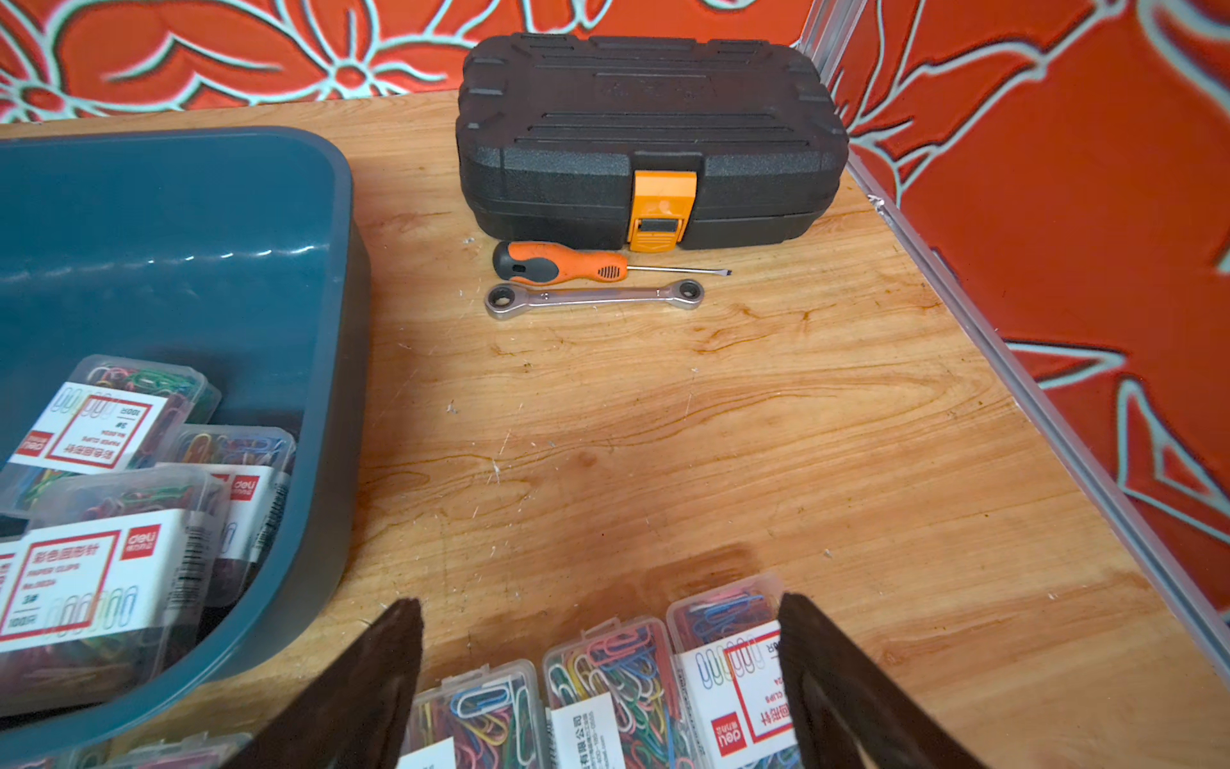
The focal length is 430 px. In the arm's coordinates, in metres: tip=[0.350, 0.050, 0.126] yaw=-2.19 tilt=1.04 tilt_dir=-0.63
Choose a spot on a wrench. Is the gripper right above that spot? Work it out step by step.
Wrench: at (593, 297)
Where the gripper would land: (599, 643)
Offset right in the image ≈ -0.006 m
Offset up in the image ≈ 0.179 m
Image right, in the arm's axes = (cos(yaw), sin(yaw)) = (cos(-2.19), sin(-2.19)) = (-0.580, -0.814)
Image up, in the arm's axes = (-sin(yaw), cos(yaw)) = (0.814, -0.580)
Move = offset right × image right + offset up × image up = -0.006 × (-0.580, -0.814) + 0.179 × (0.814, -0.580) = (0.149, -0.099) m
Target = tip + move = (0.350, 0.050) + (0.149, -0.099) = (0.499, -0.049) m
Distance to move = √(0.149² + (-0.099)²) = 0.179 m
Lined up (within 0.02 m)? 0.179 ≥ 0.02, so no
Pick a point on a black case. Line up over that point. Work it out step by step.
Black case: at (649, 133)
Where the gripper would land: (599, 643)
Offset right in the image ≈ 0.027 m
Offset up in the image ≈ 0.240 m
Image right, in the arm's axes = (cos(yaw), sin(yaw)) = (cos(-2.19), sin(-2.19)) = (-0.580, -0.814)
Image up, in the arm's axes = (-sin(yaw), cos(yaw)) = (0.814, -0.580)
Move = offset right × image right + offset up × image up = 0.027 × (-0.580, -0.814) + 0.240 × (0.814, -0.580) = (0.180, -0.161) m
Target = tip + move = (0.350, 0.050) + (0.180, -0.161) = (0.530, -0.111) m
Distance to move = √(0.180² + (-0.161)²) = 0.241 m
Already lined up (within 0.02 m)? 0.241 ≥ 0.02, so no
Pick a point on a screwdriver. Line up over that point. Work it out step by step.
Screwdriver: at (565, 261)
Where the gripper would land: (599, 643)
Offset right in the image ≈ -0.023 m
Offset up in the image ≈ 0.190 m
Image right, in the arm's axes = (cos(yaw), sin(yaw)) = (cos(-2.19), sin(-2.19)) = (-0.580, -0.814)
Image up, in the arm's axes = (-sin(yaw), cos(yaw)) = (0.814, -0.580)
Move = offset right × image right + offset up × image up = -0.023 × (-0.580, -0.814) + 0.190 × (0.814, -0.580) = (0.168, -0.091) m
Target = tip + move = (0.350, 0.050) + (0.168, -0.091) = (0.518, -0.041) m
Distance to move = √(0.168² + (-0.091)²) = 0.191 m
Already lined up (within 0.02 m)? 0.191 ≥ 0.02, so no
